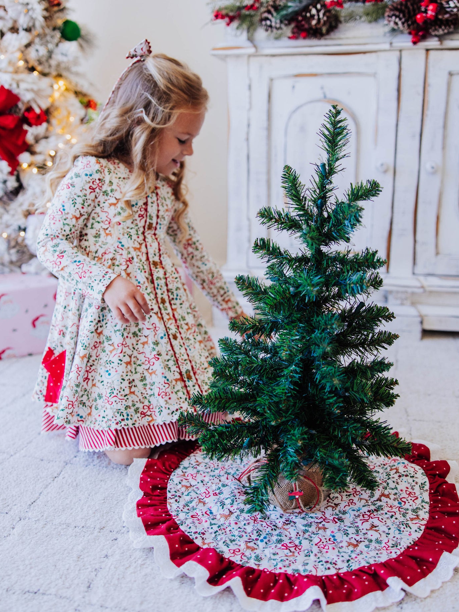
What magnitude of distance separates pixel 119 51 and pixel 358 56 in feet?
3.24

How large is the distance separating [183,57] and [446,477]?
5.80 ft

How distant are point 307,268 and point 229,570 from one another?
0.43m

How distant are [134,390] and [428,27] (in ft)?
4.27

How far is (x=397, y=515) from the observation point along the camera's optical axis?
83 cm

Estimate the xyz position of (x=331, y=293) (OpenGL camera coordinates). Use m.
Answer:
(0.15, 0.02, -0.77)

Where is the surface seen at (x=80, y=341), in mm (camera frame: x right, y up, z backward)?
(-290, -70, -1036)

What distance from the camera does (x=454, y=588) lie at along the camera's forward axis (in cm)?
70

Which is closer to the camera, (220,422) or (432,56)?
(220,422)

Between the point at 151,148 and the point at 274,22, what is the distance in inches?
30.9

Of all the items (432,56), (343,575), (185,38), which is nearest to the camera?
(343,575)

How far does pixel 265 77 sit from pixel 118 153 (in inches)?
29.8

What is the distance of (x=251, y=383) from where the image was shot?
82 centimetres

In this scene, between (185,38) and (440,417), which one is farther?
(185,38)

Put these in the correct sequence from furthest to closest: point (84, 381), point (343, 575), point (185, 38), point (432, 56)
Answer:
point (185, 38), point (432, 56), point (84, 381), point (343, 575)

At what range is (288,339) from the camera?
0.74 meters

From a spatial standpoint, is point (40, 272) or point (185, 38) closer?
point (40, 272)

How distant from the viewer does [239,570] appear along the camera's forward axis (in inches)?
28.4

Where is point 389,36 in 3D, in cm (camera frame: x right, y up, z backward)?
(47, 80, -157)

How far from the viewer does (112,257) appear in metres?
1.06

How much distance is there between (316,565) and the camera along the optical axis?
0.73 meters

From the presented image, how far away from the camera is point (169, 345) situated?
108 cm

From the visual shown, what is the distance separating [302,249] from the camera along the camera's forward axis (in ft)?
2.68
